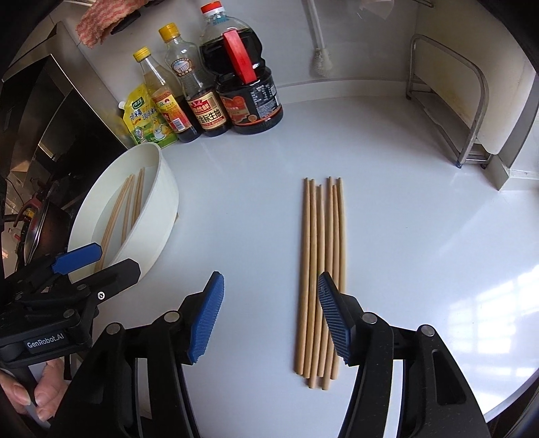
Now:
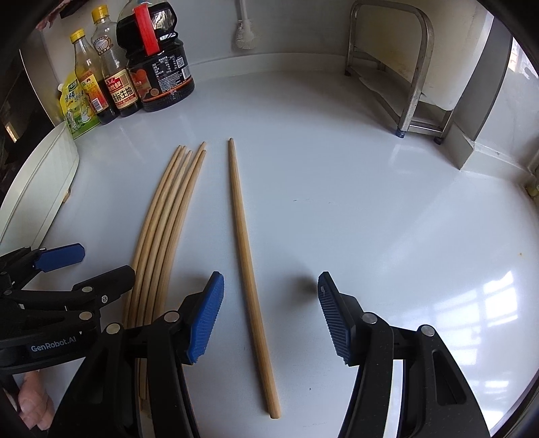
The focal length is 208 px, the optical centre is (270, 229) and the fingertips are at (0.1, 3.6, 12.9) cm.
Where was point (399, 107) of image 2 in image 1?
[458, 142]
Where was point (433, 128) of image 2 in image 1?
[481, 158]
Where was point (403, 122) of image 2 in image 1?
[462, 157]
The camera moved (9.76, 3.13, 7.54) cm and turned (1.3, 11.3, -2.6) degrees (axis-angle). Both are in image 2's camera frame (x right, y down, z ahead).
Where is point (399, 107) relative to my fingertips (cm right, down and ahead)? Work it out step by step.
In image 1: (458, 142)
Lens distortion: large, but it has little effect on this depth
Without the rotation = (458, 142) rotated by (-1.3, -11.3, 2.6) degrees = (396, 165)
Parallax in y = 165 - 107 = 58 px
Pixels from centre = 165 - 229 = -64 px
Depth = (focal length * move down - pixels from centre * move ahead) / parallax = (208 * 3.13 - (-64) * 7.54) / 58 = (651.04 - (-482.56)) / 58 = 1133.6 / 58 = 19.5 cm
Right of the camera ~ 16.6 cm
Down from the camera ~ -15.8 cm
Offset = (right, down, depth) - fingertips = (16.6, -15.8, 19.5) - (0.1, 3.6, 12.9) = (16.5, -19.4, 6.6) cm
Between the fingers? no
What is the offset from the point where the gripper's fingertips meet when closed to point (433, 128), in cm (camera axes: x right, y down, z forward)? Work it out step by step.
In image 1: (481, 158)
Lens distortion: too large to triangulate
Depth by eye ~ 17.9 cm
Right of the camera ~ 20.7 cm
Down from the camera ~ -13.0 cm
Offset = (right, down, depth) - fingertips = (20.7, -13.0, 17.9) - (0.1, 3.6, 12.9) = (20.6, -16.6, 5.0) cm
Between the fingers? no
